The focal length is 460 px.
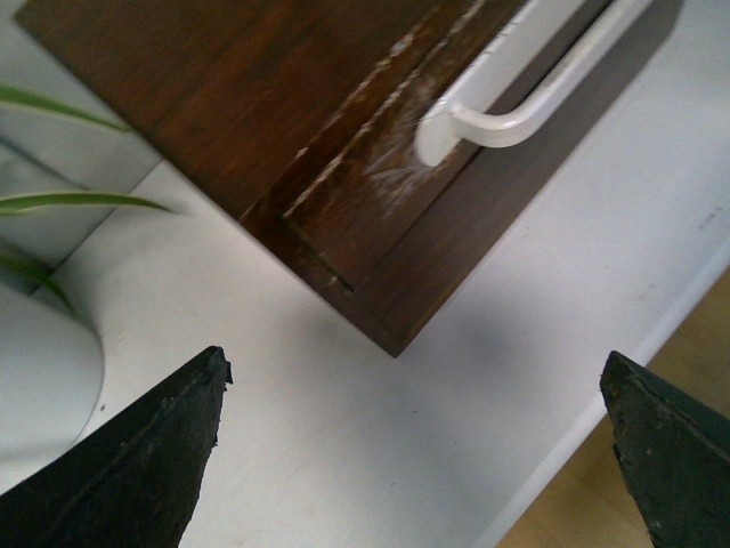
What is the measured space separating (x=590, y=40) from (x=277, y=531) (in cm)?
34.4

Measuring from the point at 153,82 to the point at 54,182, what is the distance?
1.079 ft

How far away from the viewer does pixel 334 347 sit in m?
0.36

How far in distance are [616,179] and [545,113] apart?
18.6 cm

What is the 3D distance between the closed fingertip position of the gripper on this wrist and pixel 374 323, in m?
0.17

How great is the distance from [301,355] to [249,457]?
0.285 ft

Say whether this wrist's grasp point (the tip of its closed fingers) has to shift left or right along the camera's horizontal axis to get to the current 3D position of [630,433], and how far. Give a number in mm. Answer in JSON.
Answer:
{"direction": "right", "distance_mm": 42}

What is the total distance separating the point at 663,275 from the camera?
29.5 cm

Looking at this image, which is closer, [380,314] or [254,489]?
[380,314]

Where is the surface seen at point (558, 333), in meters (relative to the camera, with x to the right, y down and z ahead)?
(0.132, 0.036, 0.310)

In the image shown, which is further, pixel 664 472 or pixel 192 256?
pixel 192 256

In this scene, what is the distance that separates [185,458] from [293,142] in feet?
0.35

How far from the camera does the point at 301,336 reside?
37.5 cm

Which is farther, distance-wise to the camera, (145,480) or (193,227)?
(193,227)

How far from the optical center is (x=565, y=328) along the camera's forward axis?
310 millimetres

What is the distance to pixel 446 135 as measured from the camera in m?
0.20

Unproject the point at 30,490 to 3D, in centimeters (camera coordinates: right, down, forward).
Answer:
(-4.5, 2.8, 6.1)

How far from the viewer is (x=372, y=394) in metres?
0.34

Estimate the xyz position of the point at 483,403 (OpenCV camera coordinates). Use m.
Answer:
(0.080, 0.083, 0.308)

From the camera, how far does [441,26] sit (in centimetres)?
16.3

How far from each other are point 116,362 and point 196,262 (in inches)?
4.76

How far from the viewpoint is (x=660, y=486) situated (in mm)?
81

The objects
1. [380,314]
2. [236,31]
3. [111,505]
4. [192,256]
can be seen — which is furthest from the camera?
[192,256]

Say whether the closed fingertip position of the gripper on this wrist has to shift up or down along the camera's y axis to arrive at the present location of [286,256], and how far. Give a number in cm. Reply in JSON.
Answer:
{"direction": "up", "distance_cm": 2.8}

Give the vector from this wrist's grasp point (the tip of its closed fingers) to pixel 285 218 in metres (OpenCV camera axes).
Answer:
(-0.039, -0.041, 0.064)

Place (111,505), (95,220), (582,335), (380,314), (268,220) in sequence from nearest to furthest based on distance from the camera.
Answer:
(111,505) → (268,220) → (380,314) → (582,335) → (95,220)

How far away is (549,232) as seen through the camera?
1.100 ft
